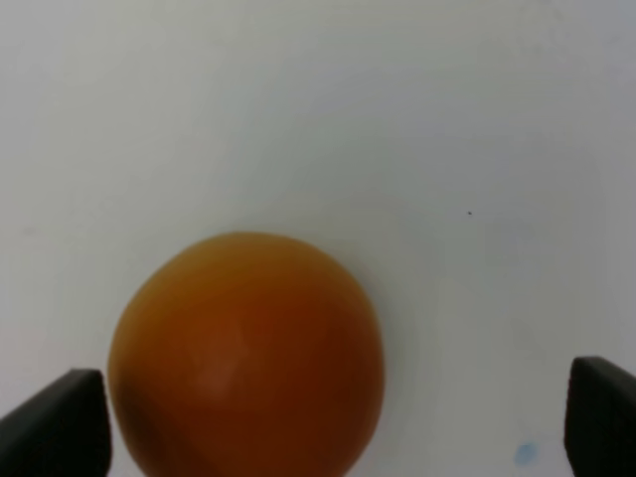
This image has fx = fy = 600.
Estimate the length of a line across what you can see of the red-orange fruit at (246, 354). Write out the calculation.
Physical span ≈ 6.2 cm
Edges: (110, 354), (382, 354)
Apparent span = 382 - 110 = 272 px
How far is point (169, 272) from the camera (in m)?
0.134
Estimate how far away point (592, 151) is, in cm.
17.0
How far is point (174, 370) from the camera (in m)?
0.119
